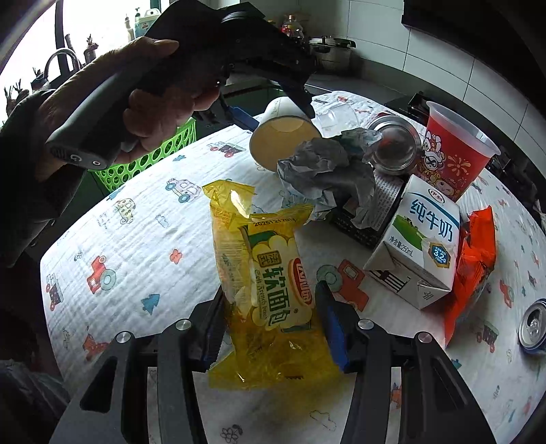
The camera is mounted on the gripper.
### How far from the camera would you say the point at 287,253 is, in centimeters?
10.3

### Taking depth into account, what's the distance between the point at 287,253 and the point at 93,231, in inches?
8.9

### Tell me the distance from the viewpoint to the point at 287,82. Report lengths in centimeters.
15.2

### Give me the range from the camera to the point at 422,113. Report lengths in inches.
20.0

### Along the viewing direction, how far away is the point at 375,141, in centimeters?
12.6

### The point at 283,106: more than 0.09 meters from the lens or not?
yes

